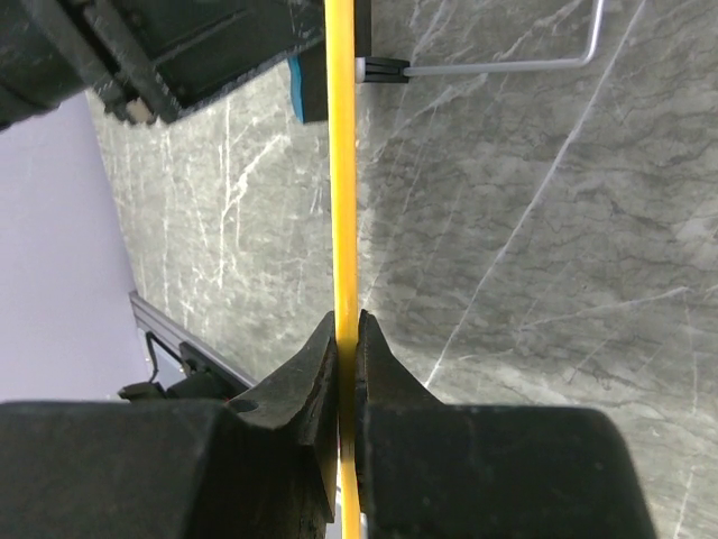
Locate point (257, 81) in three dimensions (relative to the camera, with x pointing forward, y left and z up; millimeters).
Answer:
(372, 94, 158)

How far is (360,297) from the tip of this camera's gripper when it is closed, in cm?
22.3

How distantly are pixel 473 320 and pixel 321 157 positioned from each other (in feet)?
0.564

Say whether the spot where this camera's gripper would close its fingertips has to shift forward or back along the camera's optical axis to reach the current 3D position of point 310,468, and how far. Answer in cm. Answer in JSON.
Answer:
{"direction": "back", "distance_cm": 8.6}

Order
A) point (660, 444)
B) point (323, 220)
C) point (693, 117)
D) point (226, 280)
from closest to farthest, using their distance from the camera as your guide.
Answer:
point (693, 117), point (660, 444), point (323, 220), point (226, 280)

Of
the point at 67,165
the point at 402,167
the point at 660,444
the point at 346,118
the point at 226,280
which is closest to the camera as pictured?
the point at 346,118

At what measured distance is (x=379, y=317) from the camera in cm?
36.4

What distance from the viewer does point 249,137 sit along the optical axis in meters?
0.404

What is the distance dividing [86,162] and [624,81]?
75.0 cm

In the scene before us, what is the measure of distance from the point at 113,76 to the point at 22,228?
63.9 centimetres

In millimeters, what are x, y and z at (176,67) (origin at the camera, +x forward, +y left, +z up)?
(185, 81, 85)

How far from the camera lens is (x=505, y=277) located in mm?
273

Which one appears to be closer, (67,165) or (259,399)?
(259,399)

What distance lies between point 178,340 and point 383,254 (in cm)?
49.8

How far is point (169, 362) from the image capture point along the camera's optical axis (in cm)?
77.7

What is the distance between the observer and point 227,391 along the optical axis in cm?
60.8

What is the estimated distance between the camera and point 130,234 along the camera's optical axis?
0.711 metres

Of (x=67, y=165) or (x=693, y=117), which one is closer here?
(x=693, y=117)

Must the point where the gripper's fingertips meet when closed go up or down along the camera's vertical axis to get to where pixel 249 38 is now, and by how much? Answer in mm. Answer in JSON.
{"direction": "up", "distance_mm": 118}

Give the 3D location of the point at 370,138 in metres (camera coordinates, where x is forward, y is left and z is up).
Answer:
(0.309, -0.002, 0.090)

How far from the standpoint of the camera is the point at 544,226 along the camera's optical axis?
246mm

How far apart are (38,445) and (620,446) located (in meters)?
0.043

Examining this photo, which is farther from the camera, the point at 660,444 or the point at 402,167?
the point at 402,167

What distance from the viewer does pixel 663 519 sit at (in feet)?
0.832

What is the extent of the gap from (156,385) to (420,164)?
50.2cm

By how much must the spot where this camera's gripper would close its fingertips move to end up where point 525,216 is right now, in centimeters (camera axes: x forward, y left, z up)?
(10.2, -9.5, 4.8)

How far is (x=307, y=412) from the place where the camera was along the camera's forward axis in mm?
69
